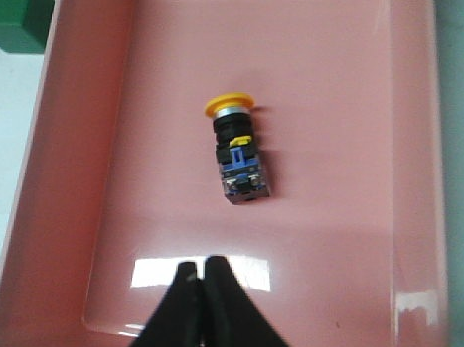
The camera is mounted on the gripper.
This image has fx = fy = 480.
Compared with the fingertips, the small yellow-capped push-button switch at x=236, y=153 sits off to the side by 2 cm right.
In the pointing direction, the distance still to close between the jaws and the small yellow-capped push-button switch at x=236, y=153 is 20 cm.
